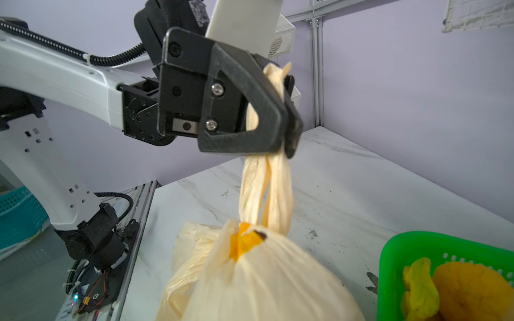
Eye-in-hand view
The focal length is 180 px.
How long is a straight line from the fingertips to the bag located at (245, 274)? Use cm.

3.5

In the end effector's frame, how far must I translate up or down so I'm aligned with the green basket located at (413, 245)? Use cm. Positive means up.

-12.0

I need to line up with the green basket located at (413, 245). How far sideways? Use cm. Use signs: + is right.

+21.3

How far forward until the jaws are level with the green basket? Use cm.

9.8

